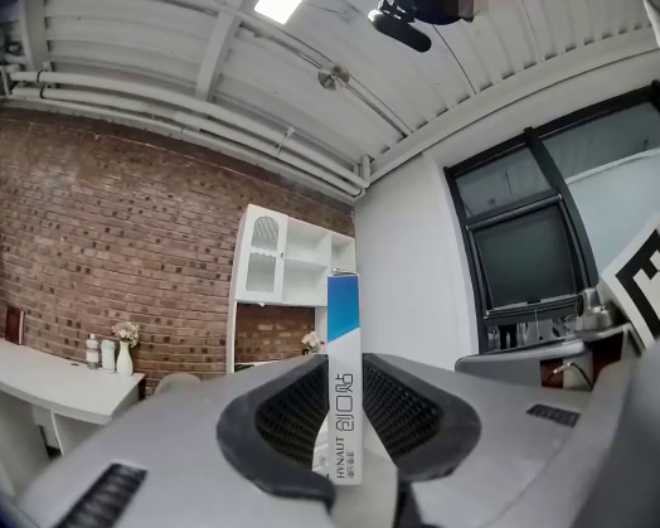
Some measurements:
Please tell me the depth of the point at (270, 333) as seen from the camera. Report lengths in feet. Answer: 4.9
camera to the point at (465, 338) distance pls
Report lengths in feet. Answer: 3.7
The point at (365, 301) and the point at (197, 284): which is further from the camera? Answer: point at (365, 301)
Tell me the distance between the point at (365, 301) and the point at (270, 333). Report lengths in feet. Answer: 3.4
How far is the point at (295, 146) from me, looking through this camera in feet? Answer: 4.9
Does the point at (341, 117) lie beyond 3.6 feet of the camera? (yes/no) Answer: yes
In three-dimensional space, how far apart are the point at (295, 146) and the point at (465, 338) in feet? Answer: 6.7
What depth does the camera see the point at (373, 189) at in feet? Answer: 7.3
